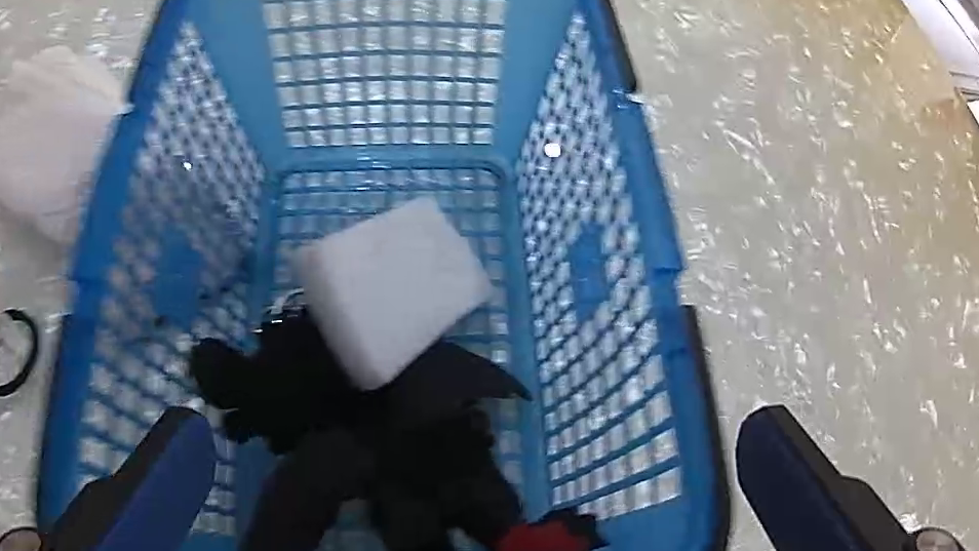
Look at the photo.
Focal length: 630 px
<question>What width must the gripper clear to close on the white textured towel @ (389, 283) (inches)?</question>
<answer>2.2</answer>
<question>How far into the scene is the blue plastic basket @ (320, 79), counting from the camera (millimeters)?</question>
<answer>303</answer>
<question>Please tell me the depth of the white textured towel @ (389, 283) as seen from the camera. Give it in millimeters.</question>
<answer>246</answer>
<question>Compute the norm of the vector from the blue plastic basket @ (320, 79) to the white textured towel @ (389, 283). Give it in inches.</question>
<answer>4.7</answer>
